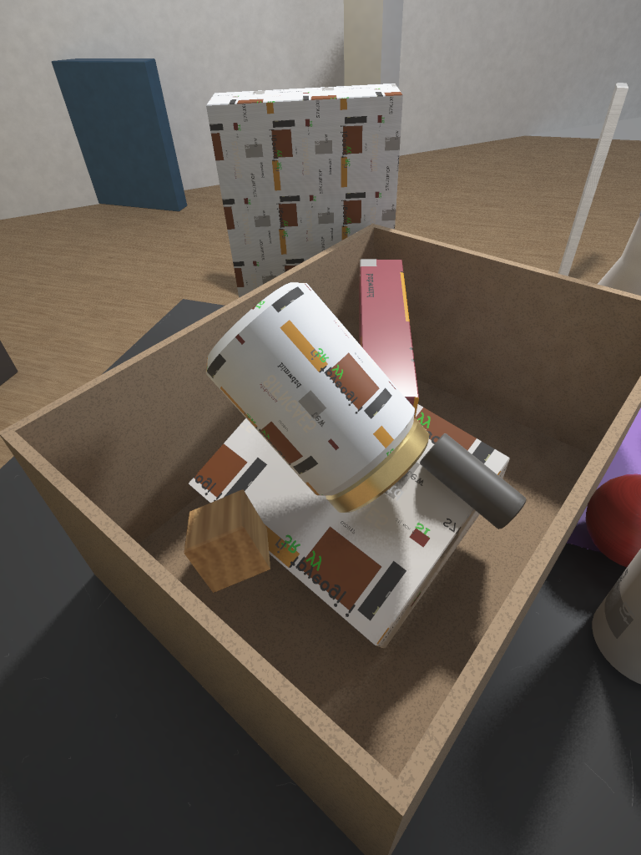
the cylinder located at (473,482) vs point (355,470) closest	Point (355,470)
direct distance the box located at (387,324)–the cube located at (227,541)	21.2 centimeters
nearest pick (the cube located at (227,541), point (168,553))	The cube located at (227,541)
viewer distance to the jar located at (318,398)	27.3 centimeters
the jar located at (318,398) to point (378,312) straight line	16.9 centimeters
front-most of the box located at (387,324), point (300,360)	Point (300,360)
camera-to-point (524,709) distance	34.0 centimeters
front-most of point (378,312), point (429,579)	Point (429,579)
